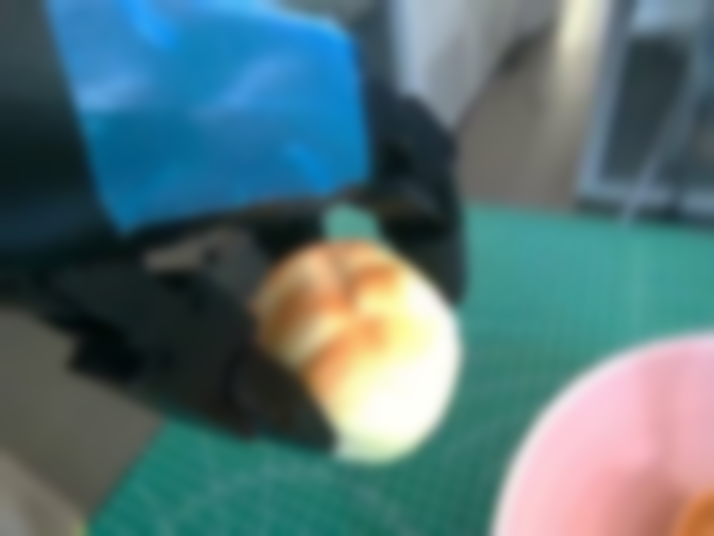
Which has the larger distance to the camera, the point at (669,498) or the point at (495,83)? point at (495,83)
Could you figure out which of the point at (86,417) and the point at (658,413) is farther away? point at (86,417)
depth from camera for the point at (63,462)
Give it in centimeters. 106.7
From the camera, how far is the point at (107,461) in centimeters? 104.4
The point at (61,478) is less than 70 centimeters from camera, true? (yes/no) No
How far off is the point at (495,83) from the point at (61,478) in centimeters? 210.9
